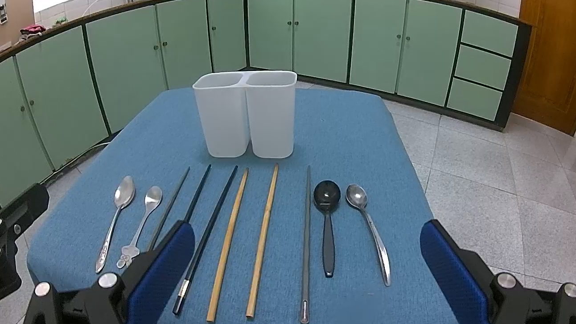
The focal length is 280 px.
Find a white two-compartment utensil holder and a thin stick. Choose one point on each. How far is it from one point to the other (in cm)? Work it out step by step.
White two-compartment utensil holder: at (240, 105), depth ≈ 38.4 cm
Thin stick: at (238, 198), depth ≈ 34.7 cm
Difference in the image plane ≈ 12.7 cm
Depth difference = 38.4 − 34.7 = 3.7 cm
Total distance = √(difference in the image plane² + depth difference²) = √(12.7² + 3.7²) = 13.2 cm
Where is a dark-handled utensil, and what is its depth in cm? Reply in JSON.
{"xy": [213, 218], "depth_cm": 31.8}
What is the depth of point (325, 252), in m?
0.282
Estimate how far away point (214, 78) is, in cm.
41.9
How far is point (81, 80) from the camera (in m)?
1.064
